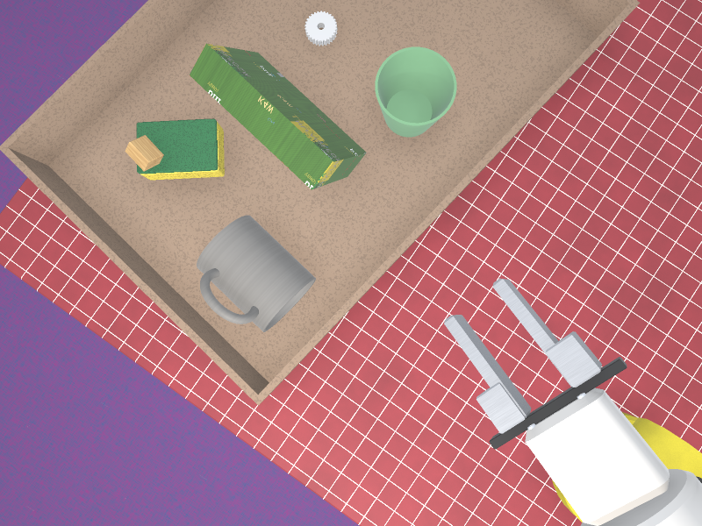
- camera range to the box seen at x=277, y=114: 512 mm.
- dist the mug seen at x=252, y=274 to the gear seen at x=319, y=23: 330 mm.
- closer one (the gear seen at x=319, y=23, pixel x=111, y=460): The gear seen at x=319, y=23.
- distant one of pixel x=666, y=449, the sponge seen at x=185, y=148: The sponge seen at x=185, y=148.
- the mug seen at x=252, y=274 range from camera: 523 mm.
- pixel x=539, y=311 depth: 600 mm.
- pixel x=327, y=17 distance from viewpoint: 620 mm.
